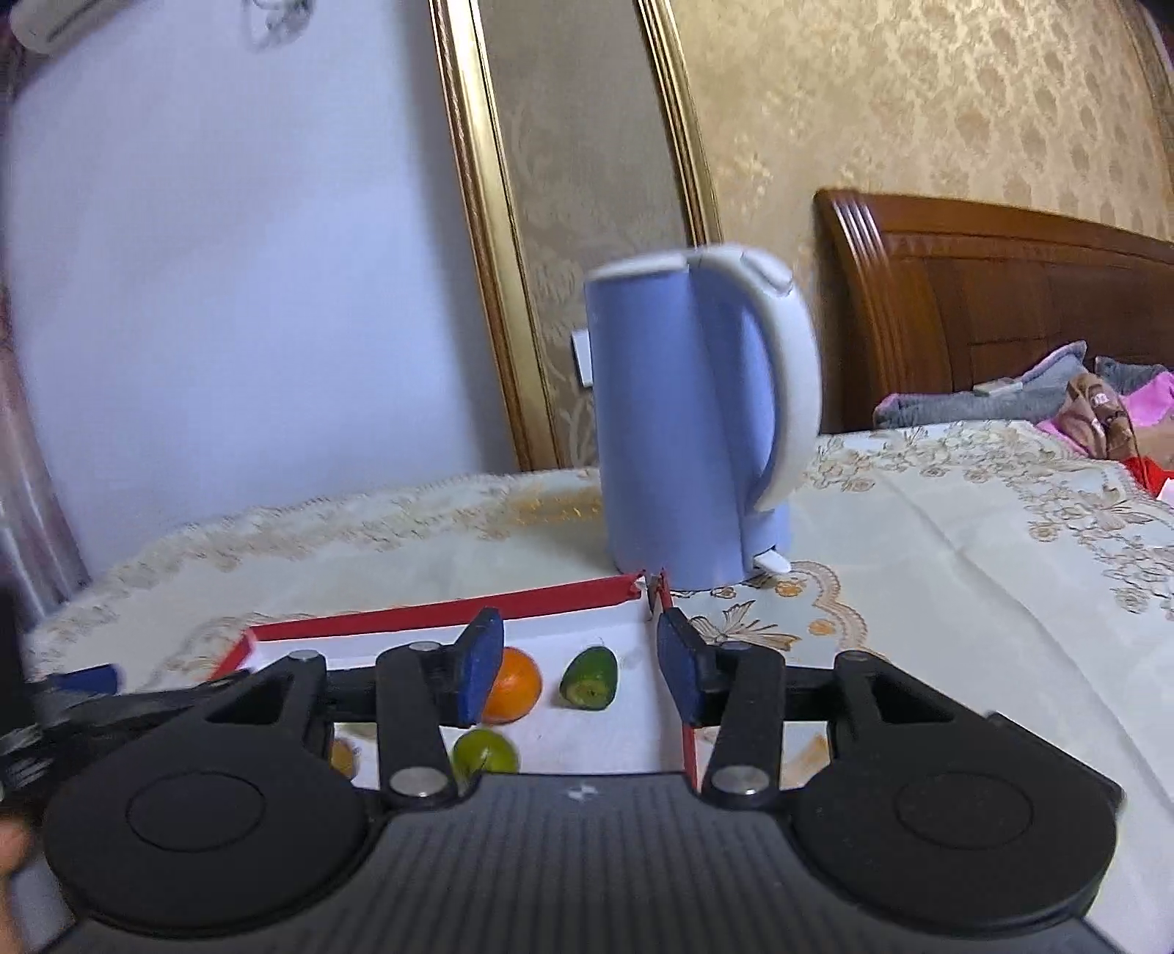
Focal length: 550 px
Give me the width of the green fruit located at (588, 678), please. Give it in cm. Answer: 3.1 centimeters.
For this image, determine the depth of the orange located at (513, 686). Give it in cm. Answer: 28.5 centimeters.
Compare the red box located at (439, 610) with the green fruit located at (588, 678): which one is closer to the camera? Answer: The green fruit.
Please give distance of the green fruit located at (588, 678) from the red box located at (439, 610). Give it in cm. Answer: 13.1 centimeters.
